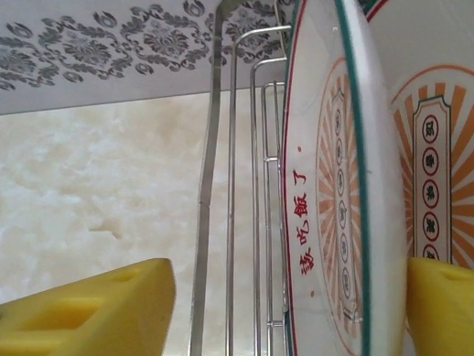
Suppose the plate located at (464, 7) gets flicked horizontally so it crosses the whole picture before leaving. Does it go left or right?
left
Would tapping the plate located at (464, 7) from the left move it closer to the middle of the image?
no
